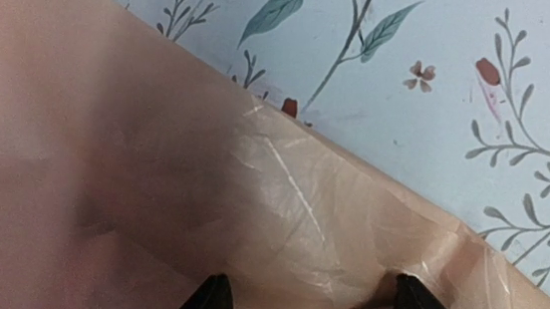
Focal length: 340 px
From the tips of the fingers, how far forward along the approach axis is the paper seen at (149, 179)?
1 cm
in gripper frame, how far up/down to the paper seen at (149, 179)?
3 cm up
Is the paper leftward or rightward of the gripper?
left
